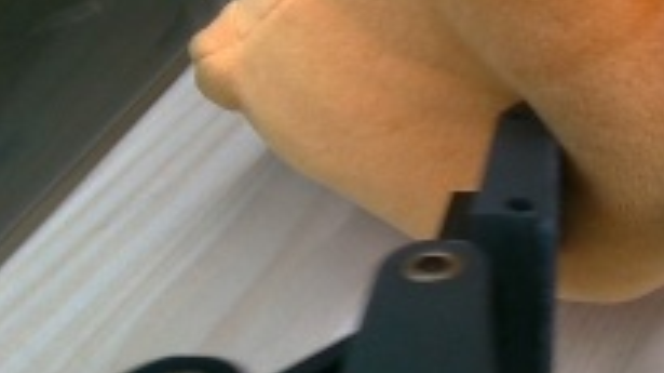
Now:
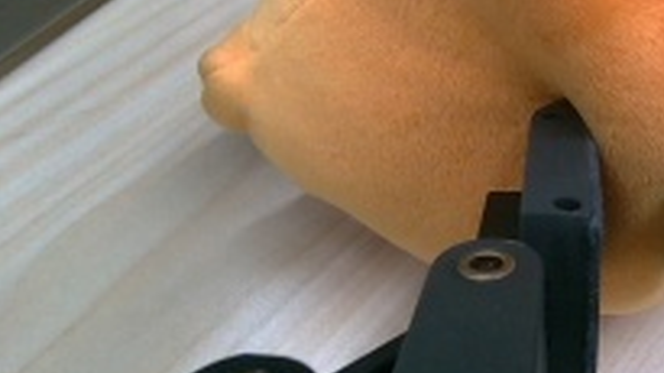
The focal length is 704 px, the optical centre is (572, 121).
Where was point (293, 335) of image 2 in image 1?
out of view
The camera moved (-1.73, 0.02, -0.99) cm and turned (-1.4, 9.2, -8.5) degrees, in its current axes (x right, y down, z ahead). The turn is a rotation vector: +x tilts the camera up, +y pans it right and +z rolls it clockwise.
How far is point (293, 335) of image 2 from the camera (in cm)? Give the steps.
Match in image 1: out of view, so can't triangulate
Depth by eye ≈ 14.3 cm
